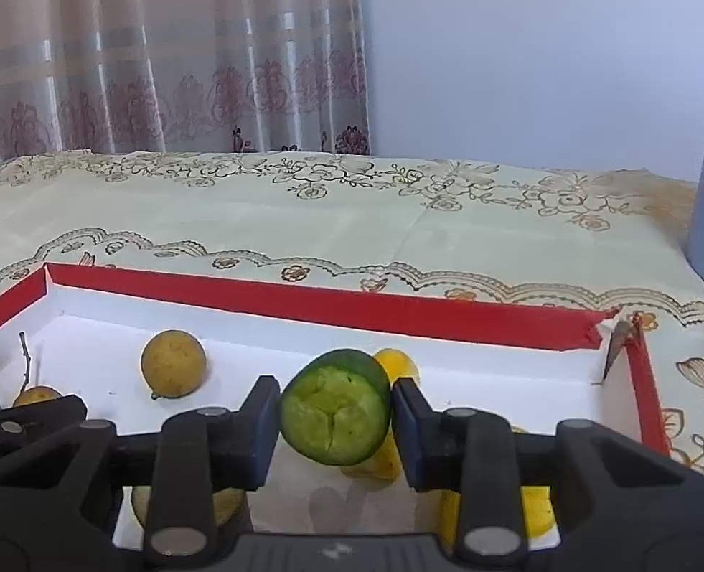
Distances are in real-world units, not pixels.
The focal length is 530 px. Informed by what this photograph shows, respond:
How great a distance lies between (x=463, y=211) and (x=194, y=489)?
1.203ft

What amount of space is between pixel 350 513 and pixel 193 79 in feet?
3.225

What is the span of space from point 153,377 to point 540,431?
161 mm

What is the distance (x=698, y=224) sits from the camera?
1.011ft

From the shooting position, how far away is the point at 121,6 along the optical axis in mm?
833

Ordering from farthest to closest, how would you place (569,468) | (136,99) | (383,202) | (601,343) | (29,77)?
(136,99)
(29,77)
(383,202)
(601,343)
(569,468)

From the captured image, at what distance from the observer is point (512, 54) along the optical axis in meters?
0.970

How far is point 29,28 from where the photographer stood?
0.730 metres

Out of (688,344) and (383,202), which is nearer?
(688,344)

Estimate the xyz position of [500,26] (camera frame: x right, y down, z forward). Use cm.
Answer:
(30.3, -51.8, 96.0)

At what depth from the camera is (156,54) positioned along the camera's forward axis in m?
0.894

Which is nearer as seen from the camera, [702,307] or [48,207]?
[702,307]

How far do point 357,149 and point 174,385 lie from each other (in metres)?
1.191

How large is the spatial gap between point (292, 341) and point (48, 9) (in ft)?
2.805

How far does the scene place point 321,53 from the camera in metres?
1.194

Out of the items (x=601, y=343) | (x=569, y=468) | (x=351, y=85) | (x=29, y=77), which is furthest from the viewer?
(x=351, y=85)

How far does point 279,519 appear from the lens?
0.171 meters

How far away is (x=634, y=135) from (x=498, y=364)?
86.6 centimetres

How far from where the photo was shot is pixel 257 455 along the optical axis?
0.092 meters

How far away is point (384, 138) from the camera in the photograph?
1.280 meters

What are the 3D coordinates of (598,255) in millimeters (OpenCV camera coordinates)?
(165, -19, 331)

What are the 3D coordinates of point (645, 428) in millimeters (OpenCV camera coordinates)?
(101, 50, 159)

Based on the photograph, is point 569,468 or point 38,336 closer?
point 569,468
